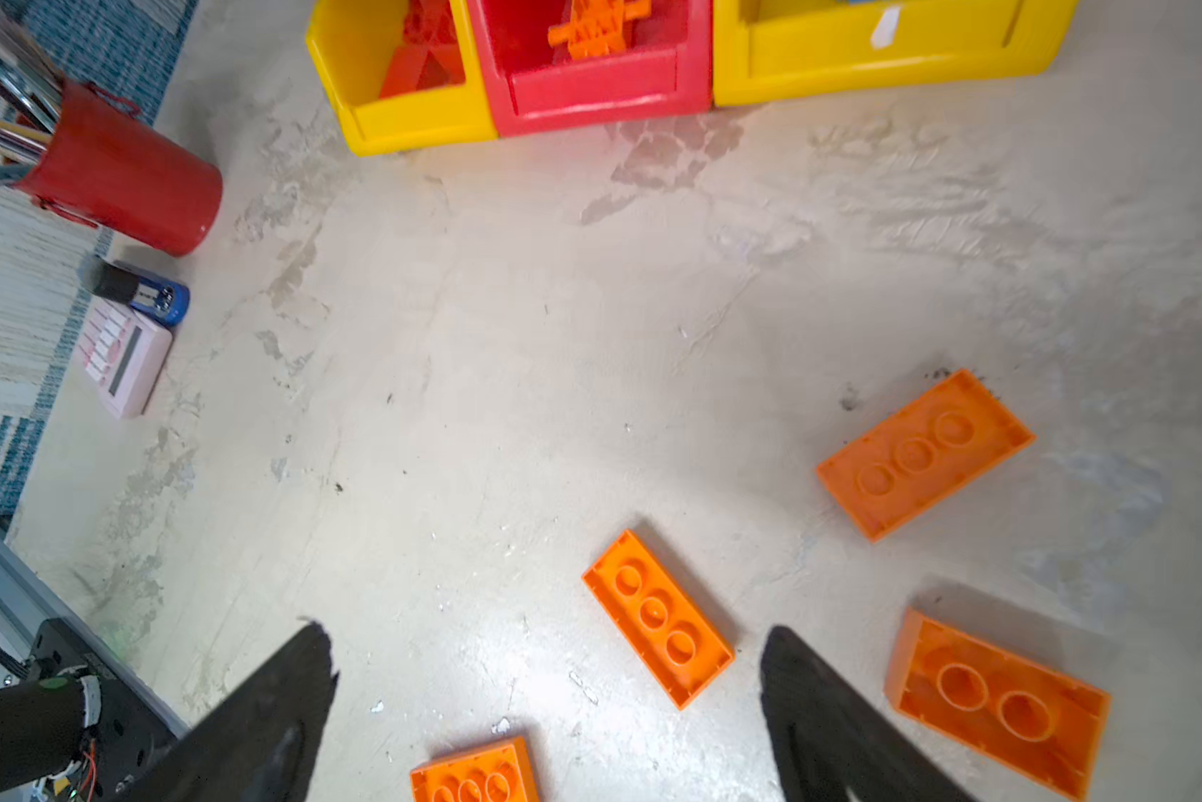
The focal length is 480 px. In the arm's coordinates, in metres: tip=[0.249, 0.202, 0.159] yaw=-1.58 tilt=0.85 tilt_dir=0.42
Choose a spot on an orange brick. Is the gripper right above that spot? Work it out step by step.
Orange brick: pixel (1019, 711)
Going straight down, the gripper lands at: (678, 599)
Offset right in the image ≈ 0.108 m
Offset up in the image ≈ -0.026 m
Image right, in the arm's axes = (cos(yaw), sin(yaw)) = (cos(-1.58), sin(-1.58)) = (-0.009, -1.000)
Image up, in the arm's axes = (-sin(yaw), cos(yaw)) = (1.000, -0.009)
Move = offset right × image right + offset up × image up = 0.108 × (-0.009, -1.000) + (-0.026) × (1.000, -0.009) = (-0.027, -0.108) m
New position = tip + move = (0.249, 0.202) + (-0.027, -0.108) = (0.222, 0.094) m
Distance to move = √((-0.027)² + (-0.108)²) = 0.111 m
Lined up (within 0.02 m)? 0.111 ≥ 0.02, so no
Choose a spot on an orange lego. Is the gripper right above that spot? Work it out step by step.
Orange lego: pixel (923, 455)
Going straight down, the gripper lands at: (678, 599)
Offset right in the image ≈ 0.098 m
Offset up in the image ≈ 0.054 m
Image right, in the arm's axes = (cos(yaw), sin(yaw)) = (cos(-1.58), sin(-1.58)) = (-0.009, -1.000)
Image up, in the arm's axes = (-sin(yaw), cos(yaw)) = (1.000, -0.009)
Move = offset right × image right + offset up × image up = 0.098 × (-0.009, -1.000) + 0.054 × (1.000, -0.009) = (0.053, -0.098) m
New position = tip + move = (0.249, 0.202) + (0.053, -0.098) = (0.302, 0.104) m
Distance to move = √(0.053² + (-0.098)²) = 0.111 m
Lined up (within 0.02 m)? 0.111 ≥ 0.02, so no
